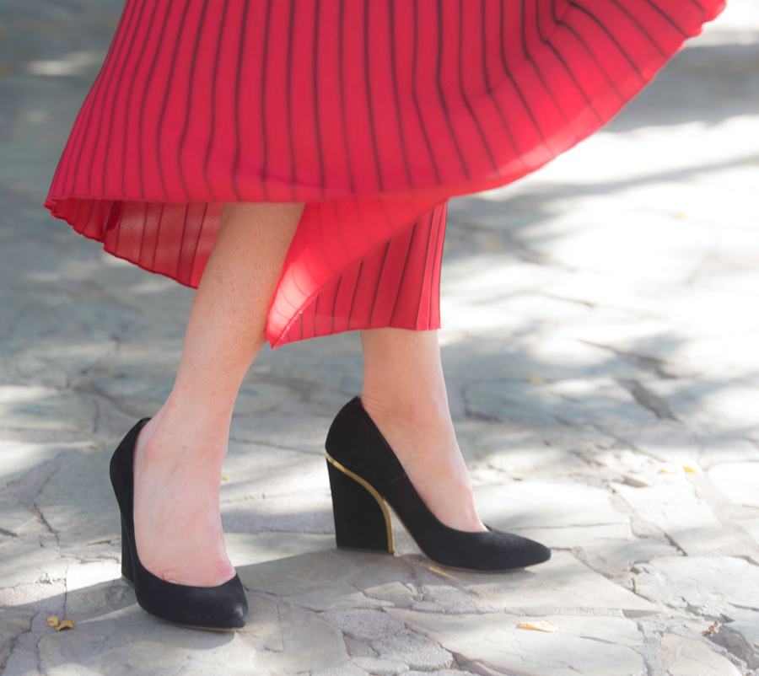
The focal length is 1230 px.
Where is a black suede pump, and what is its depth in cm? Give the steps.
Position in the image: (392, 485)
Edges: (326, 451), (522, 567)
Size in pixels = sqrt((522 - 326)^2 + (567 - 451)^2) = 228 px
Actual size ≈ 22.0 cm
Depth = focal length * actual size / size in pixels = 1230 * 22.0 / 228 = 118.7 cm
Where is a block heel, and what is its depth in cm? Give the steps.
Position in the image: (358, 512)
Edges: (327, 453), (379, 552)
Size in pixels = sqrt((379 - 327)^2 + (552 - 453)^2) = 112 px
Actual size ≈ 11.0 cm
Depth = focal length * actual size / size in pixels = 1230 * 11.0 / 112 = 120.8 cm
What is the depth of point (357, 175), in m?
0.938
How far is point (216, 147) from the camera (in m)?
0.952
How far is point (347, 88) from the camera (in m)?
0.950
